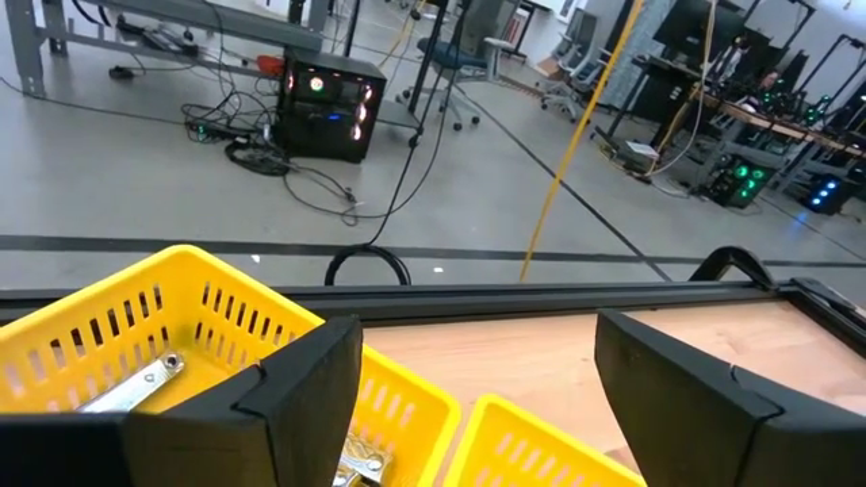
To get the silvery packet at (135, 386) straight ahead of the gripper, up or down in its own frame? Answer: down
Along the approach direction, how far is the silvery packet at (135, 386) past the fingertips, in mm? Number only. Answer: 65
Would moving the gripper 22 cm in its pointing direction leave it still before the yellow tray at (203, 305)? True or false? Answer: false
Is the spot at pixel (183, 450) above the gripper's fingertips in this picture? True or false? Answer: false
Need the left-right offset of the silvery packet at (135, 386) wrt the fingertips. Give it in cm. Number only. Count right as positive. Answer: -15
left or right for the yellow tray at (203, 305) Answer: left
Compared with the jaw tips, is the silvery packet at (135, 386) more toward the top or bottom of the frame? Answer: bottom
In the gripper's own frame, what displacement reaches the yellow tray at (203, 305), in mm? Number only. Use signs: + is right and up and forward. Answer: -125, -44, 95
